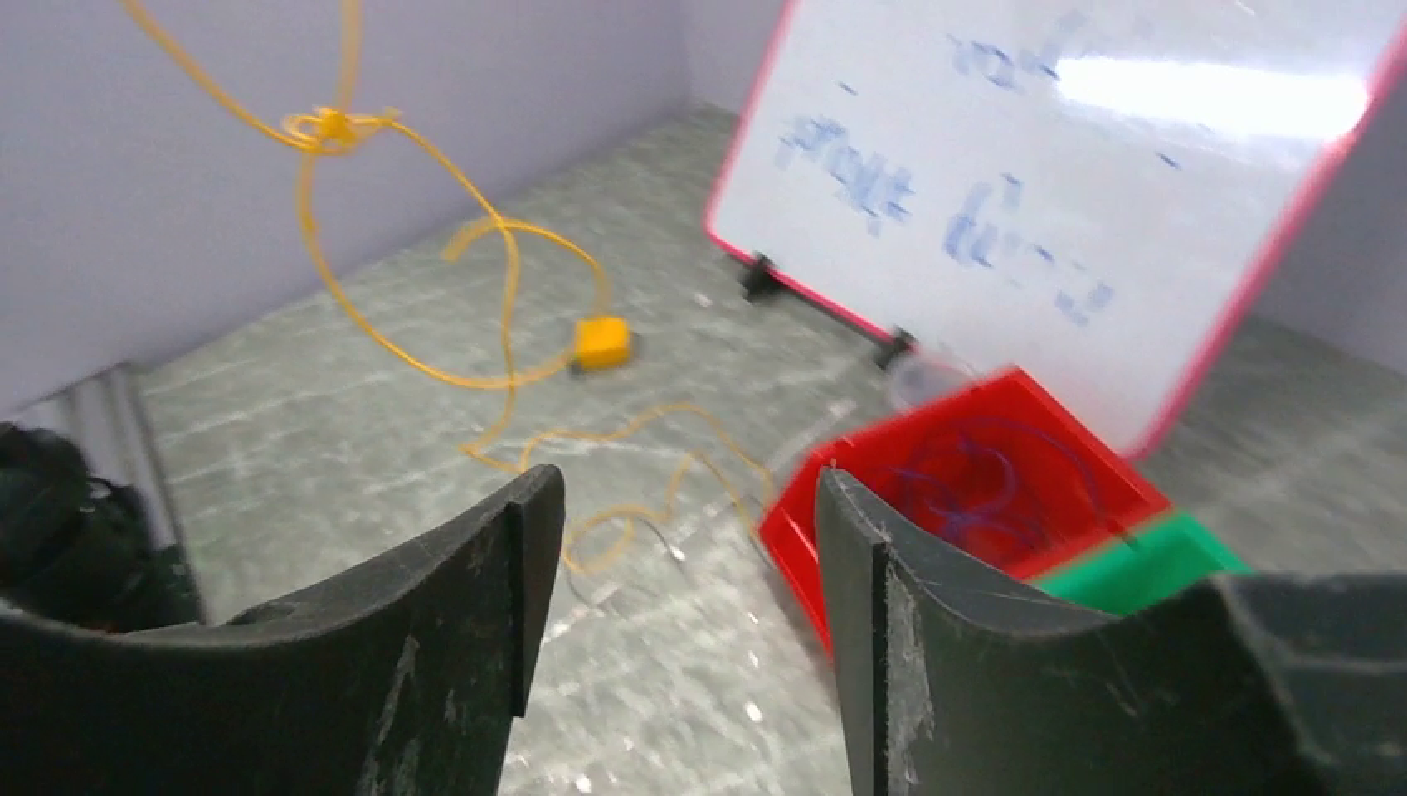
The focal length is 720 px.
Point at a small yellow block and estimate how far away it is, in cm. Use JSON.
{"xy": [603, 332], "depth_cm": 59.4}
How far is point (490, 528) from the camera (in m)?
0.105
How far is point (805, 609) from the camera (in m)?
0.390
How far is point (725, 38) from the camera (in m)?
0.859
